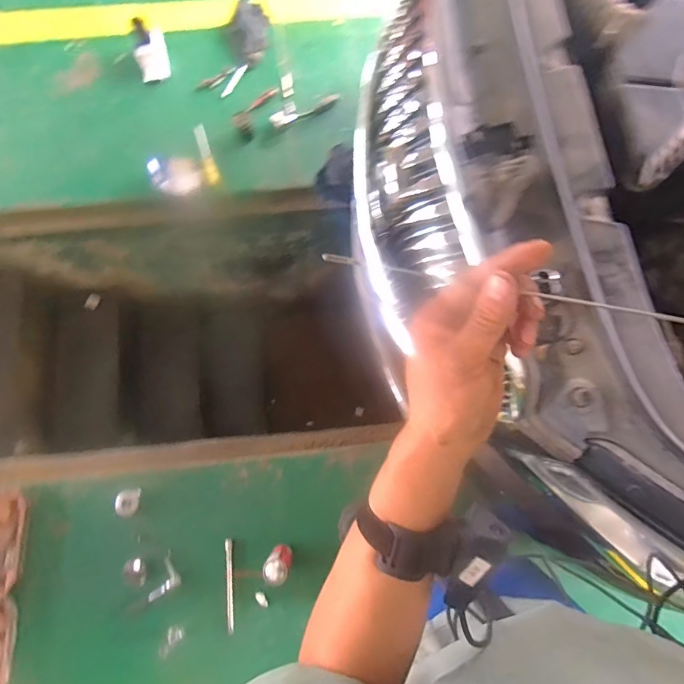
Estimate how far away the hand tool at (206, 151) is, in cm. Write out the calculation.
Edge pixels: (195, 126), (215, 185)
Real span parallel to the image plane ≈ 22.0 cm
Apparent span = √((215 − 195)² + (185 − 126)²) = 62 px
Focal length ≈ 440 px
Depth = focal length × real span / apparent span = 440 × 22.0 / 62 = 156.1 cm
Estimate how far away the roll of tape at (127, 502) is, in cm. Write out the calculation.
Edge pixels: (128, 489), (128, 518)
Real span parallel to the image plane ≈ 8.6 cm
Apparent span = 518 − 489 = 29 px
Depth = focal length × real span / apparent span = 440 × 8.6 / 29 = 130.5 cm
